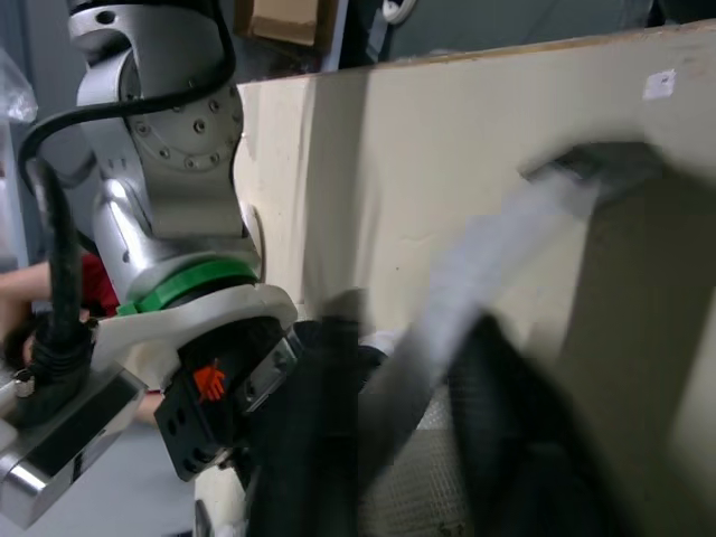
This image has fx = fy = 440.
Prompt: Work out how far the spot at <669, 122> is from the camera's viewpoint. In mm, please.
Response: 83

Prompt: Estimate the true distance between the spot at <74, 364> and the spot at <244, 420>. In mm, please.
Response: 56

Prompt: How far away from the viewer does the spot at <244, 420> sit? In mm, please.
Response: 147

Prompt: Judge whether the spot at <670, 493> lies more than 200 mm away from the camera. Reply YES or NO.
Response: NO.

Prompt: what depth is the spot at <682, 169> at
In mm, please.
Response: 81

Prompt: Which of the spot at <74, 364> and the spot at <396, 74> is at the greater distance from the camera?
Response: spot at <396, 74>

